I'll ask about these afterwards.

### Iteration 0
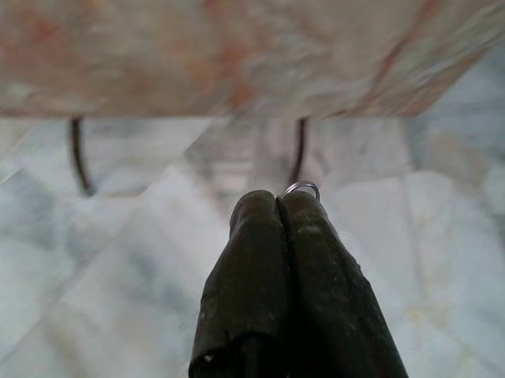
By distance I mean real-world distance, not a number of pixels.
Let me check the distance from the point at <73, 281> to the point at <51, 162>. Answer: They're about 0.289 m apart.
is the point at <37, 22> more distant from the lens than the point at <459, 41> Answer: No.
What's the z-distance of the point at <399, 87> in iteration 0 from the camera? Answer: Roughly 0.522 m from the viewpoint.

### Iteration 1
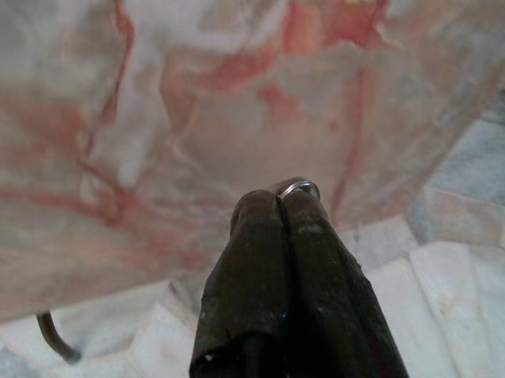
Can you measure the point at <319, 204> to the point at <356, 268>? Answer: Approximately 0.026 m.
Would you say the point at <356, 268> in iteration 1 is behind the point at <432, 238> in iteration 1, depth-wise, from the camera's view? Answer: No.
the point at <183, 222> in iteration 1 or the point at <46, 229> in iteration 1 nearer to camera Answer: It's the point at <46, 229> in iteration 1.
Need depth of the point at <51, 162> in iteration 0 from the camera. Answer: 0.747 m, roughly.
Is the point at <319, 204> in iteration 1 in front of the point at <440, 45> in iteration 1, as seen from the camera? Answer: Yes.
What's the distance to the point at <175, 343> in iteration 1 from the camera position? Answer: About 0.700 m.
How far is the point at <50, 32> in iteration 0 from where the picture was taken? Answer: Depth: 0.358 m.
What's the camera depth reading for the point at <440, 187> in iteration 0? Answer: It's about 0.854 m away.
